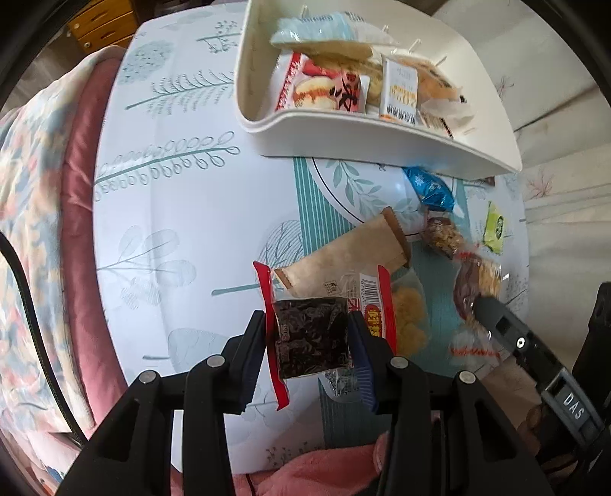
The photo places the blue foil sweet @ (432, 189) at a depth of 8 inches.
The tan wrapper @ (344, 252) sits 8 inches from the camera.
The scene depth at the white tray @ (367, 134) is 6 inches.
The range from the camera to the lime-green sachet @ (495, 229) is 10 inches.
A string stretched from the blue foil sweet @ (432, 189) to the white tray @ (367, 134) would measure 4 inches.
From the viewpoint of this photo, the leaf-print cloth @ (172, 214) is 7 inches away.
